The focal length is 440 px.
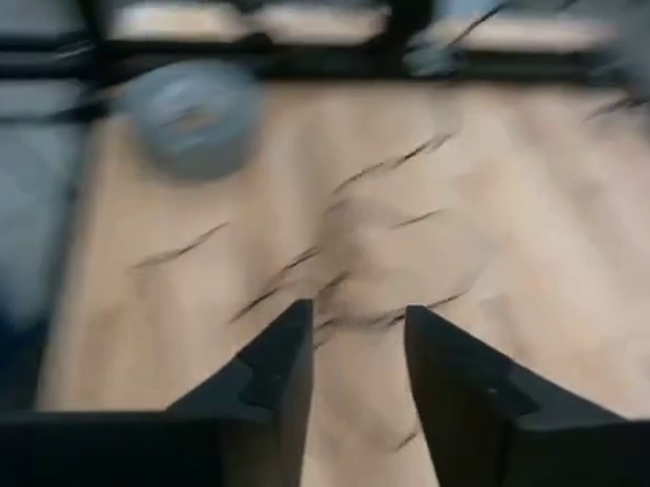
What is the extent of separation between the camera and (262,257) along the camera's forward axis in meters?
0.401

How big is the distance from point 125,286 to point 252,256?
0.365ft

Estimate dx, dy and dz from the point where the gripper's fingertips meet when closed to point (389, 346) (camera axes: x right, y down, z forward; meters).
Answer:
(0.044, 0.067, 0.257)

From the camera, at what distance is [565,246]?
45.1 centimetres

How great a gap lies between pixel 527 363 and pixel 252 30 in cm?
46.7

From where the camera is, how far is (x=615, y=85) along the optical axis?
63.1 centimetres

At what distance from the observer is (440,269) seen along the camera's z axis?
16.40 inches

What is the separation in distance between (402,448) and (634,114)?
0.564 metres

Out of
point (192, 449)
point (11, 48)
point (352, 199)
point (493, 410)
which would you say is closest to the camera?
point (192, 449)

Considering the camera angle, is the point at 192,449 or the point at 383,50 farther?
the point at 383,50

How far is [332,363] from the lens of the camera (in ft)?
1.153

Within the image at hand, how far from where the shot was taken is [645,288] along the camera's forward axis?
0.432m

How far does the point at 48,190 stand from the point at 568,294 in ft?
1.729

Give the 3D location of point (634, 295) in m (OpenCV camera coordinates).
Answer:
(0.301, 0.051, 0.425)

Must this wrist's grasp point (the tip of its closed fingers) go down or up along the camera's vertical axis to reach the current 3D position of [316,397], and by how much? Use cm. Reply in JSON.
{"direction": "down", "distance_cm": 9.9}

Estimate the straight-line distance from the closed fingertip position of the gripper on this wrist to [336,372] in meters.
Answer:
0.253

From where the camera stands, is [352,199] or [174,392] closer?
[174,392]

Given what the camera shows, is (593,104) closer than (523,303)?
No

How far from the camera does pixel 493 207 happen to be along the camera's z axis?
471 mm

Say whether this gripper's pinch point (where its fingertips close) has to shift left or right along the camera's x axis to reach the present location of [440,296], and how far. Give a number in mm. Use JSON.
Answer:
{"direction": "right", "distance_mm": 96}

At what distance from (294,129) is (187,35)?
0.657 ft

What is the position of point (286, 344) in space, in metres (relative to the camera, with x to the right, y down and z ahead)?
(-0.007, 0.018, 0.079)

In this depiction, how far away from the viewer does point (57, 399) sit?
0.311 metres

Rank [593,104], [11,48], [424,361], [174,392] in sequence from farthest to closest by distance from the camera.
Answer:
[593,104] → [11,48] → [174,392] → [424,361]

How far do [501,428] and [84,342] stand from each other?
35.2 cm

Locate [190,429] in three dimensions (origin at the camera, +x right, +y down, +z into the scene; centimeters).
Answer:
(-1.1, 1.5, 3.4)

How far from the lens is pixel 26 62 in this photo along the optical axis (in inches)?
19.73
